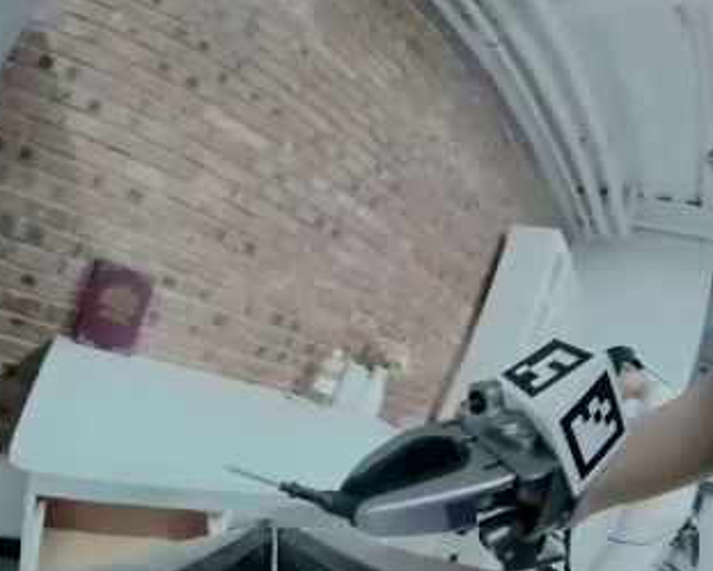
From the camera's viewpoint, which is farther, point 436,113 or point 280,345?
point 436,113

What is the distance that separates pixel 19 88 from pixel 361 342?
4.456 ft

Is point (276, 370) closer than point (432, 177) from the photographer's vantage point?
Yes

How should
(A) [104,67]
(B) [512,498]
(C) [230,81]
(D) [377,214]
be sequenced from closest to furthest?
(B) [512,498], (A) [104,67], (C) [230,81], (D) [377,214]

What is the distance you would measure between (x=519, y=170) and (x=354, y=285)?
1454mm

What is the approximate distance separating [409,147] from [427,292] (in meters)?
0.623

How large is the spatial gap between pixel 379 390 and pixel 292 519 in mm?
830

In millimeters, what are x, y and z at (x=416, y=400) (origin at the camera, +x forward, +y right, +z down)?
(1726, 318, 569)

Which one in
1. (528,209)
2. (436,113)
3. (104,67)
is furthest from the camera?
(528,209)

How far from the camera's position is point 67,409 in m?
0.373

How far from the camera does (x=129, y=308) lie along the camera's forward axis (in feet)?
2.447

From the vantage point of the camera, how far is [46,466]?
239 mm

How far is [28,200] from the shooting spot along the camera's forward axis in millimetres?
593

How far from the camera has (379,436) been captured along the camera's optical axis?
1.078 metres

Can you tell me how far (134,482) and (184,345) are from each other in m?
0.641

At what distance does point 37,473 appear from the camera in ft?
0.860

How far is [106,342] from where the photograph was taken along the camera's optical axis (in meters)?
0.707

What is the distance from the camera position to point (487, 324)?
72.97 inches

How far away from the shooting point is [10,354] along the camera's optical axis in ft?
1.872

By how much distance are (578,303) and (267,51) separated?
2443 millimetres

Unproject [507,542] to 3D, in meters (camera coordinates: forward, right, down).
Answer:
(0.203, 0.118, 0.172)

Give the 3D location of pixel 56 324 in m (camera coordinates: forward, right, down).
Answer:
(0.653, -0.736, 0.065)

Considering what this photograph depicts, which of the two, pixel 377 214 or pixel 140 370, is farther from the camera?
pixel 377 214
